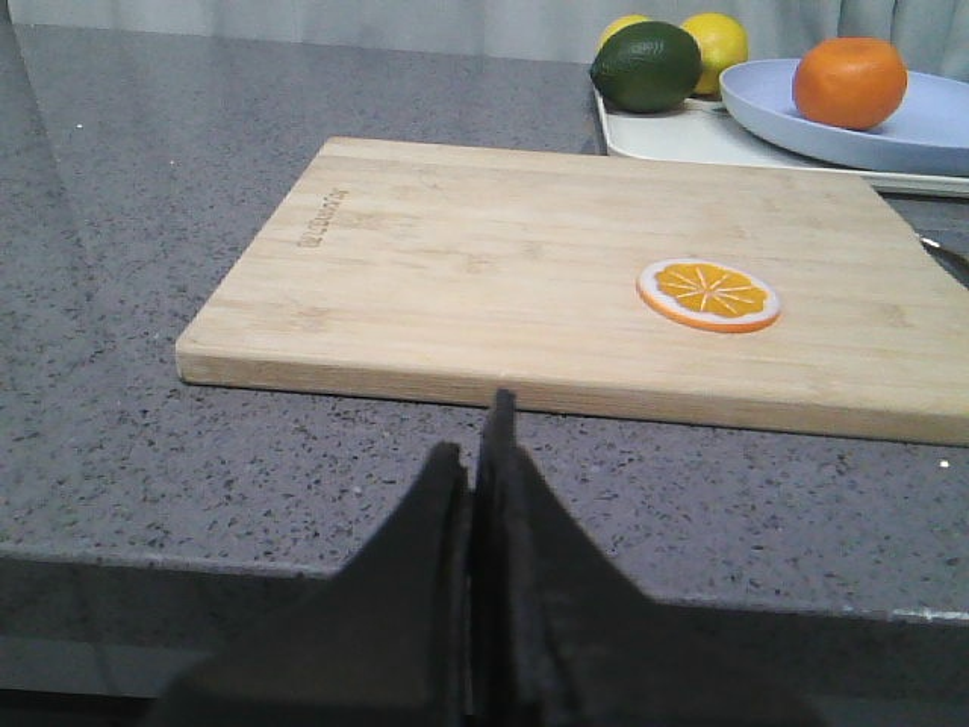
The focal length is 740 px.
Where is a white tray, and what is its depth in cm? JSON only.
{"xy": [698, 132], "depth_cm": 56.3}
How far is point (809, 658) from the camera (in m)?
0.211
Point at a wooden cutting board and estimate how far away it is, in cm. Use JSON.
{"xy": [418, 271], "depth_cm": 32.4}
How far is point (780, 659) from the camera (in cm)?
21.2
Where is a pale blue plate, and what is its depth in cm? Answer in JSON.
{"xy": [940, 150], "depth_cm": 45.7}
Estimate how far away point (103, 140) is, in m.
0.488
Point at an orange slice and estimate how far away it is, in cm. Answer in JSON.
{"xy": [712, 296], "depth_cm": 31.1}
